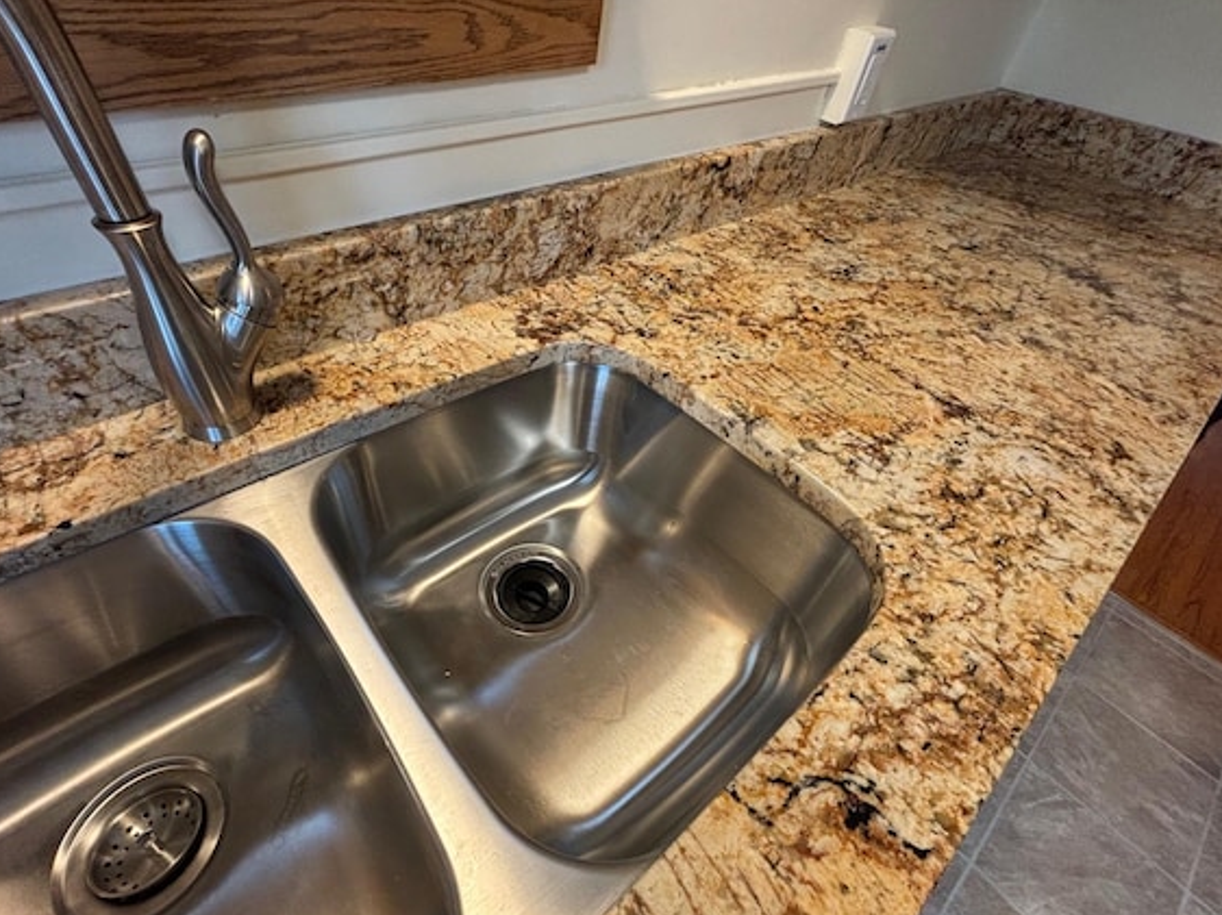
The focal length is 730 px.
### Tell me the distance between the camera and the sink basin at (588, 598). Tell me briefly.
0.528 m from the camera.

### Not the length, the width: how wide is the sink basin at (588, 598)? Tell me briefly.
Maybe 0.356 m.

### What is the maximum extent of the faucet handle at (244, 266)? Tell me briefly.
Roughly 0.110 m at its longest.

